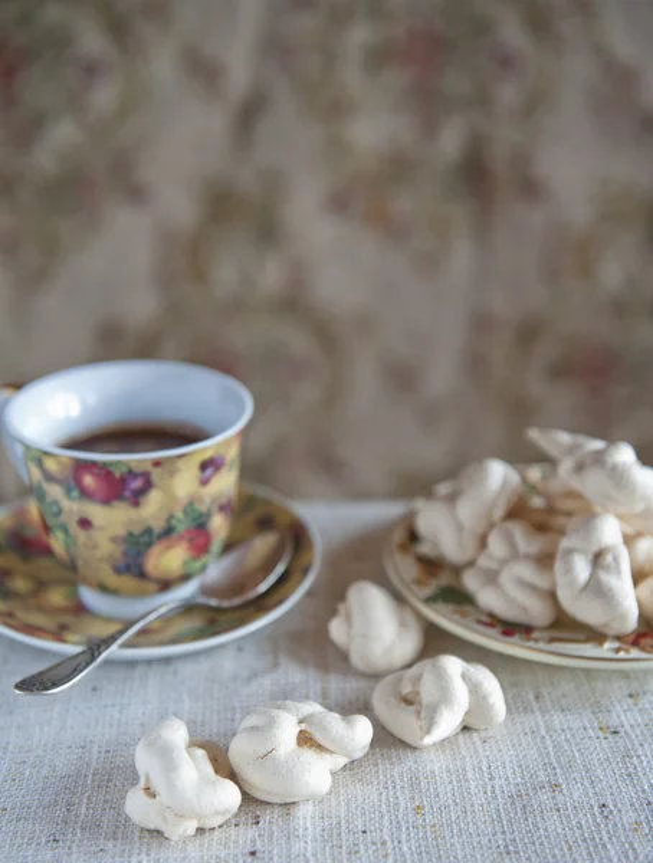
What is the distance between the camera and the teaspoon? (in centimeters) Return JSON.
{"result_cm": 55.0}
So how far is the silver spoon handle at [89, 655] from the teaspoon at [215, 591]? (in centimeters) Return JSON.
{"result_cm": 7.5}
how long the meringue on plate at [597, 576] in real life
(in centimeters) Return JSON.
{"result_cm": 4.2}
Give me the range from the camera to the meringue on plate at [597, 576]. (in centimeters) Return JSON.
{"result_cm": 48.4}
